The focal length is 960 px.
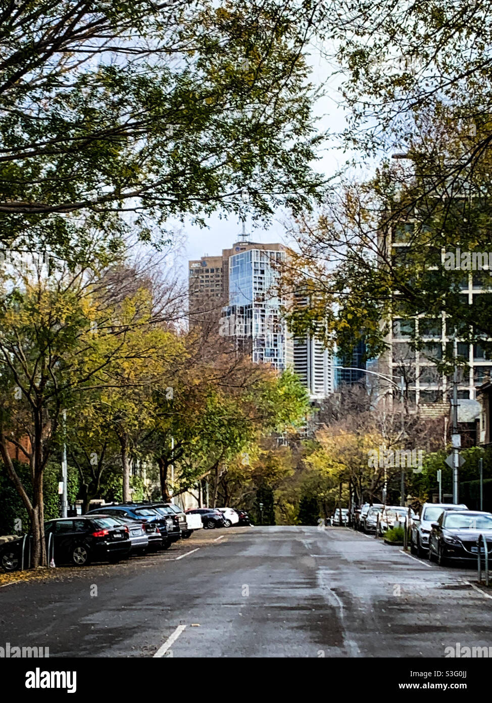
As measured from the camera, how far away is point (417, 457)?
47.8m

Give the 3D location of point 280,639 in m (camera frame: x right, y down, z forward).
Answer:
(0.41, 3.42, 11.47)

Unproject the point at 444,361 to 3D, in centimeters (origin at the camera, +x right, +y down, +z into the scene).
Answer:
(461, 23, 2236)

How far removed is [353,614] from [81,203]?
281 inches

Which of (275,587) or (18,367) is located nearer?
(275,587)

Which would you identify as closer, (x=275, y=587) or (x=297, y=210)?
(x=297, y=210)

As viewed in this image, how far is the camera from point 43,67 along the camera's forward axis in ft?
44.6

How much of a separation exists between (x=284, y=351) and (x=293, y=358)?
8270 mm

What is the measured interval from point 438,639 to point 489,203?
1047 cm

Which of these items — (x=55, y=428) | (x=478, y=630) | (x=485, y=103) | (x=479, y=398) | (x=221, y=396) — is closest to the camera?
(x=478, y=630)

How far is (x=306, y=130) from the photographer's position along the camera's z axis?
1447 centimetres

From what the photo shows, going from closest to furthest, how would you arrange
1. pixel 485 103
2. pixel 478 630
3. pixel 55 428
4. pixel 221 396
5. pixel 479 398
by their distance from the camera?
pixel 478 630, pixel 485 103, pixel 55 428, pixel 221 396, pixel 479 398

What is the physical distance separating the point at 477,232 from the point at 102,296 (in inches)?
488

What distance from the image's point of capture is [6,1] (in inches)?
486

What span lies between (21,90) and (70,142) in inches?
42.4

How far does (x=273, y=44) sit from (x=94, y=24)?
244 centimetres

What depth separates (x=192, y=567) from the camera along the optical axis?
24297 millimetres

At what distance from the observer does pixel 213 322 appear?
125ft

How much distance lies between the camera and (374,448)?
181 ft

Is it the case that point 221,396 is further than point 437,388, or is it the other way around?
point 437,388

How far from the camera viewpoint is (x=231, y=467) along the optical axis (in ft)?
228

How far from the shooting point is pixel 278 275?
24078 millimetres

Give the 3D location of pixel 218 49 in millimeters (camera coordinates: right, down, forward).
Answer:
(-387, -4246, 13555)
